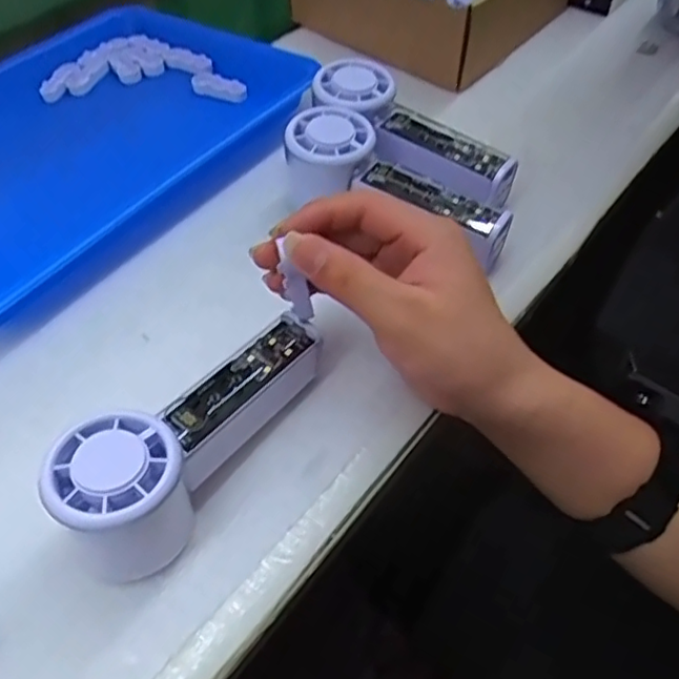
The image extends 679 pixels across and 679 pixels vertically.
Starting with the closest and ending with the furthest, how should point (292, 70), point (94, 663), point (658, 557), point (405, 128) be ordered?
1. point (94, 663)
2. point (658, 557)
3. point (405, 128)
4. point (292, 70)

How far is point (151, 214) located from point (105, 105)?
191 millimetres

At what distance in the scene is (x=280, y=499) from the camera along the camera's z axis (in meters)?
0.337

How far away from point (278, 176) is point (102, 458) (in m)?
0.224

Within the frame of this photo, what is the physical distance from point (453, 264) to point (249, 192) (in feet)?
0.562

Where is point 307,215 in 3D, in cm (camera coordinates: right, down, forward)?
(-1.5, -6.0, 32.4)

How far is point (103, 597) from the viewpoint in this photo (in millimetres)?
304

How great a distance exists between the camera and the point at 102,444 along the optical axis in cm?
28.8

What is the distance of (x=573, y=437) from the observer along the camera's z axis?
0.336 metres

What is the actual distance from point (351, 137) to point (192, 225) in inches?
4.62

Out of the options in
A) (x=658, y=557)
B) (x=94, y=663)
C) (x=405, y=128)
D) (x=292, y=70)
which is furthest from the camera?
(x=292, y=70)

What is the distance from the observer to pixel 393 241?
328 millimetres

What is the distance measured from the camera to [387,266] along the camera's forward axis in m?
0.346

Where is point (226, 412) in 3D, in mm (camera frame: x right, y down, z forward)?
(-55, 36, 327)

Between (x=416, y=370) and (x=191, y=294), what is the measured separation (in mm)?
161

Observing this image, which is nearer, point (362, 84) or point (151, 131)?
point (362, 84)

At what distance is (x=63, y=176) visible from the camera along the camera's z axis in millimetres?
568

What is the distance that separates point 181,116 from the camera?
557mm

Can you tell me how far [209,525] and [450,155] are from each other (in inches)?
11.23

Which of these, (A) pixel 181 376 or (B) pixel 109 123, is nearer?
(A) pixel 181 376

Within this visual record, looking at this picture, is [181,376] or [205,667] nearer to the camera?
[205,667]

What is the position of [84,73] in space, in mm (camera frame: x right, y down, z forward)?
(-222, -232, 584)

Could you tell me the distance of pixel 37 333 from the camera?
15.88 inches
